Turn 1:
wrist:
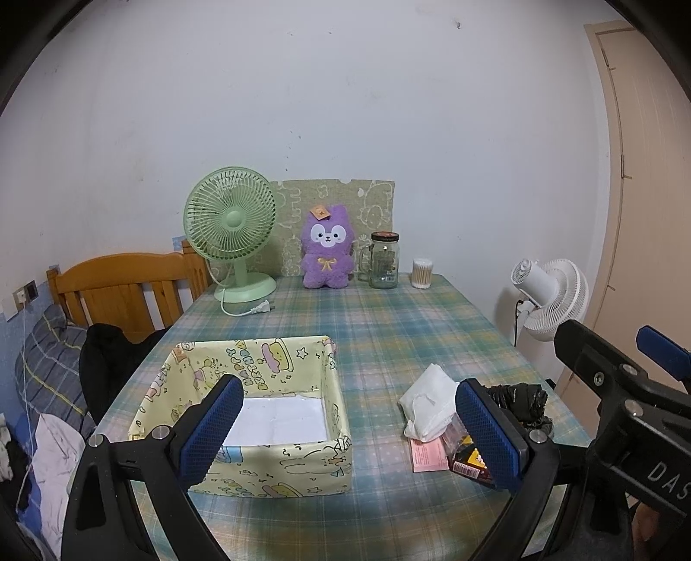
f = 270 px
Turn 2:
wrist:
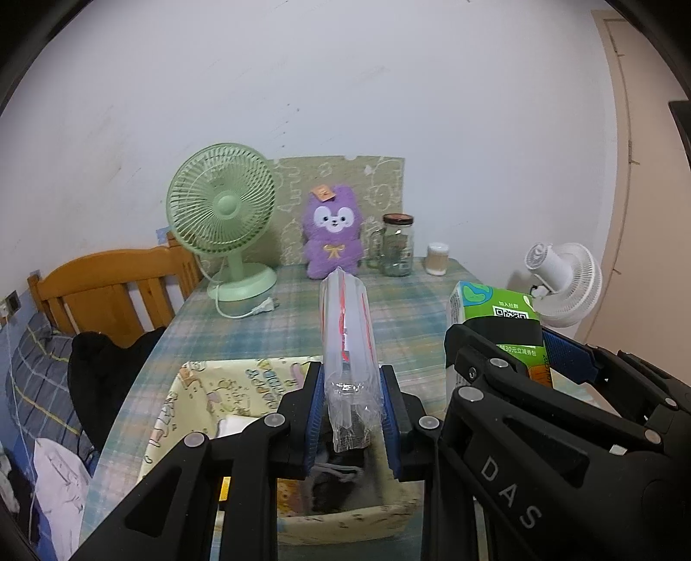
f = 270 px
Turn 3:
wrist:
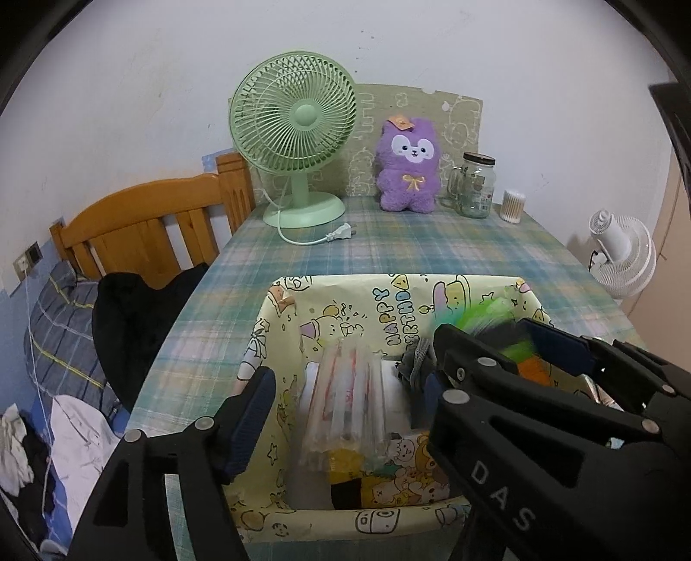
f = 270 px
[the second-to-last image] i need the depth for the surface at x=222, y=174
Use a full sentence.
The camera's distance to the surface at x=222, y=174 comes out to 385 mm.

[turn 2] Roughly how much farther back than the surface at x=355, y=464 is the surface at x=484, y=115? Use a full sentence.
Relative to the surface at x=355, y=464, the surface at x=484, y=115 is further back by 346 mm.

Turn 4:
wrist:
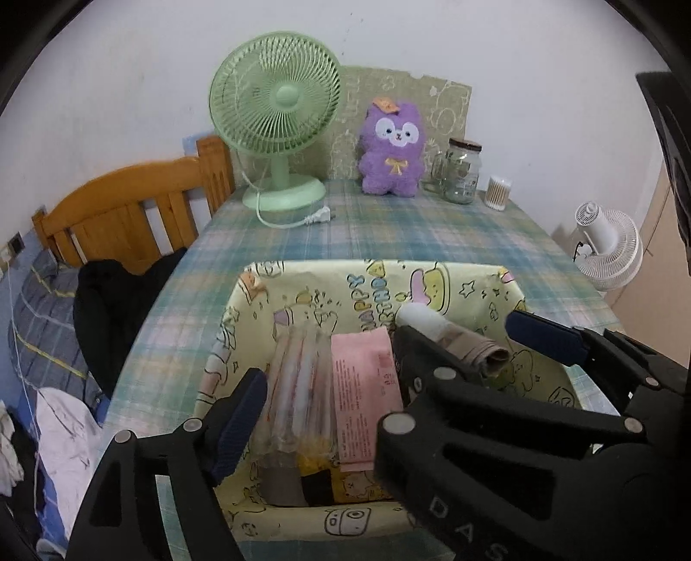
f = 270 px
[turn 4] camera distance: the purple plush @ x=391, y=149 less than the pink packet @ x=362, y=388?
nope

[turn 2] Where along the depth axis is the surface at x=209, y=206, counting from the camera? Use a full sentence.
The surface at x=209, y=206 lies at roughly 394 mm from the camera.

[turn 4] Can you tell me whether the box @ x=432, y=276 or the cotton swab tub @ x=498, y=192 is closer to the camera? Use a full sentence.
Between the cotton swab tub @ x=498, y=192 and the box @ x=432, y=276, the nearer to the camera turns out to be the box.

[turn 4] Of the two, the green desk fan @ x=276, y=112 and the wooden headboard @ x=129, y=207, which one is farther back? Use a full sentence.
Of the green desk fan @ x=276, y=112 and the wooden headboard @ x=129, y=207, the camera is farther from the wooden headboard.

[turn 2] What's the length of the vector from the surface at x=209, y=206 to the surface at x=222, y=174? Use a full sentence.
The surface at x=209, y=206 and the surface at x=222, y=174 are 62 mm apart.

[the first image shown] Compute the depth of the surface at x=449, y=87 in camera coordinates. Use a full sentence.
Judging by eye, the surface at x=449, y=87 is 564 mm from the camera.

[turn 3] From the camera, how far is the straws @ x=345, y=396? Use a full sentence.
Judging by eye, the straws @ x=345, y=396 are 150 mm from the camera.

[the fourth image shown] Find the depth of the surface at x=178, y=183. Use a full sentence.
From the lens, the surface at x=178, y=183 is about 509 mm away.

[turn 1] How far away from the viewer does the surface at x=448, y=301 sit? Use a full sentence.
Relative to the camera, the surface at x=448, y=301 sits at a depth of 624 mm.

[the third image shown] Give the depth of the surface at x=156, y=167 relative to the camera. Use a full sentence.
Measured from the camera, the surface at x=156, y=167 is 505 mm away.

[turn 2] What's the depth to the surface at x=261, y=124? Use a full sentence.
The camera is separated from the surface at x=261, y=124 by 507 mm.

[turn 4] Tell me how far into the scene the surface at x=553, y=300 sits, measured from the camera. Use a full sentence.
The surface at x=553, y=300 has a depth from the camera of 303 mm.

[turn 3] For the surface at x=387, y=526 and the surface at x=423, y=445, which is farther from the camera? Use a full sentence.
Given the surface at x=387, y=526 and the surface at x=423, y=445, the farther one from the lens is the surface at x=423, y=445.

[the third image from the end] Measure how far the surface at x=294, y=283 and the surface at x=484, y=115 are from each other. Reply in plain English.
Straight-line distance, the surface at x=294, y=283 to the surface at x=484, y=115: 707 mm.

